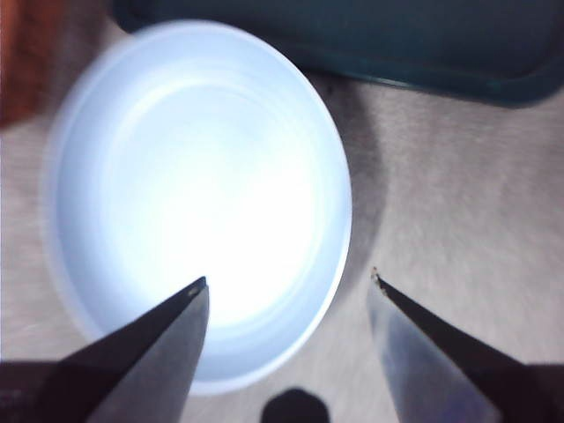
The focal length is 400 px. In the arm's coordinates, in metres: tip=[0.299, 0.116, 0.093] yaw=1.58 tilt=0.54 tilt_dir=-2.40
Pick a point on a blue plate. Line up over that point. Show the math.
Blue plate: at (193, 193)
Going straight down, the gripper lands at: (338, 265)
Offset right in the picture ≈ -0.097 m
Offset up in the picture ≈ 0.038 m
Picture right, in the arm's axes = (cos(yaw), sin(yaw)) = (cos(1.58), sin(1.58)) = (-0.009, 1.000)
Picture up, in the arm's axes = (-sin(yaw), cos(yaw)) = (-1.000, -0.009)
Move = offset right × picture right + offset up × picture up = -0.097 × (-0.009, 1.000) + 0.038 × (-1.000, -0.009) = (-0.037, -0.097) m
Target = tip + move = (0.299, 0.116) + (-0.037, -0.097) = (0.262, 0.019) m
Length of the move = √((-0.037)² + (-0.097)²) = 0.104 m
Lined up to begin with (within 0.02 m)? 0.104 ≥ 0.02, so no
